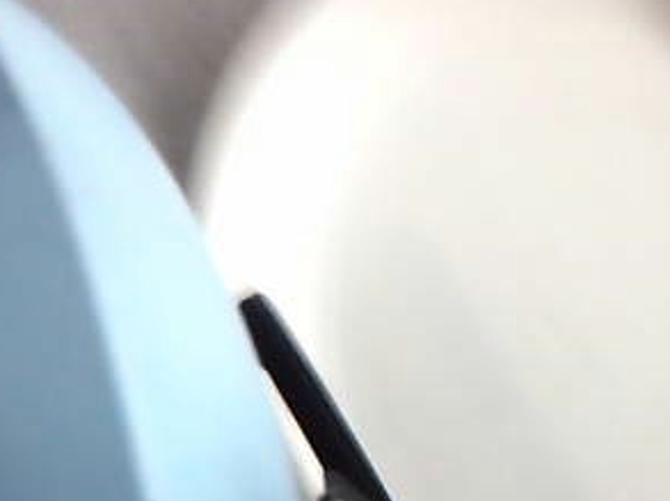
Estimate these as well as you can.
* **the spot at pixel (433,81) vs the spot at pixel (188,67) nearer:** spot at pixel (433,81)
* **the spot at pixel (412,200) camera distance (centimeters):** 27.4
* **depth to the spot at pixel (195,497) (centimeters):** 9.1
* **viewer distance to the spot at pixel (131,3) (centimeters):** 37.7
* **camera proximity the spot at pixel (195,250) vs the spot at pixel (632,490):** spot at pixel (195,250)
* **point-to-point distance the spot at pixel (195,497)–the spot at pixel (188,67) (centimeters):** 29.7
